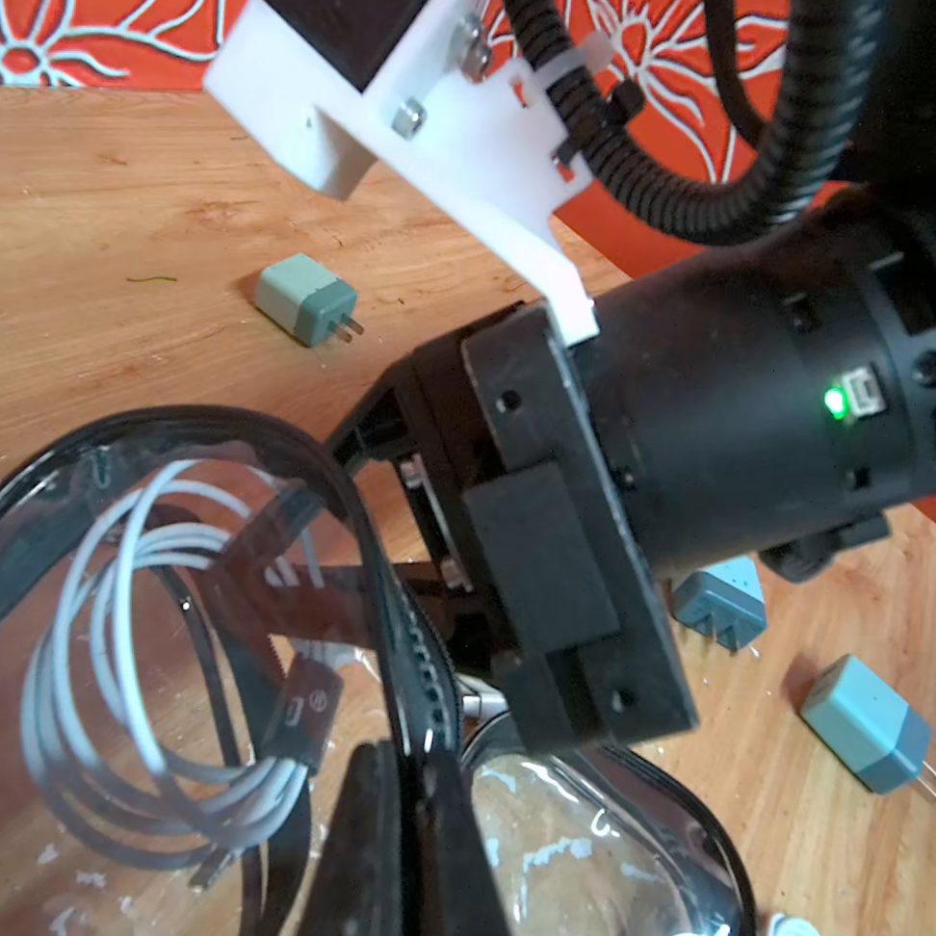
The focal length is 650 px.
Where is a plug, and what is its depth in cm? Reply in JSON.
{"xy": [308, 302], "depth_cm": 36.3}
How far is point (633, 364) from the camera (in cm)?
11.4
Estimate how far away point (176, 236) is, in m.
0.399
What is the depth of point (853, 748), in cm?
31.0
